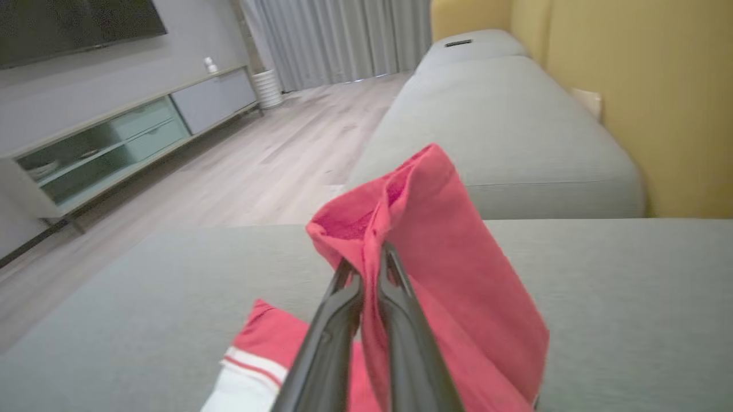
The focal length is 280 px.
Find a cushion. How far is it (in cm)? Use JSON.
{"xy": [546, 167], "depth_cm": 48.2}
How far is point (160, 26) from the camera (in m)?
2.13
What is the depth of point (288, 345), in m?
0.24
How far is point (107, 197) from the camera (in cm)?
196.5
